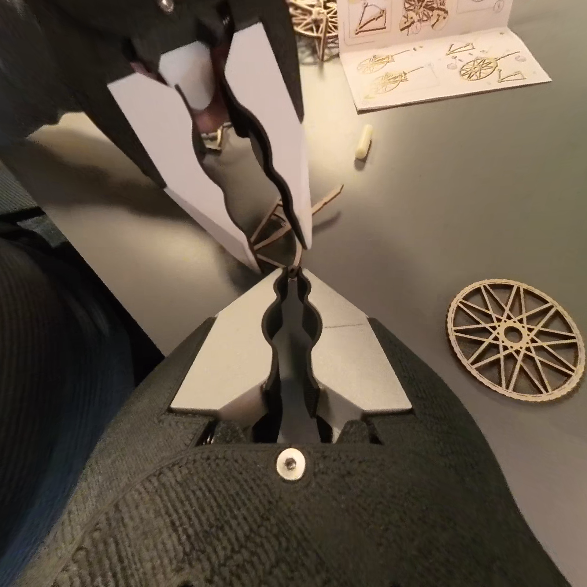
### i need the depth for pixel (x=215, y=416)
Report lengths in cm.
6.4 cm

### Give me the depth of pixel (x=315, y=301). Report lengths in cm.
10.5 cm

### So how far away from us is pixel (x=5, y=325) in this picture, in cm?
16.1 cm

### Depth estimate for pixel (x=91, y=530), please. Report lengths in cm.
4.2 cm

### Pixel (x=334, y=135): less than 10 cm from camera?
no

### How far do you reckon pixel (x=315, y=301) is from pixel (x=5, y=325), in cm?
20.6 cm

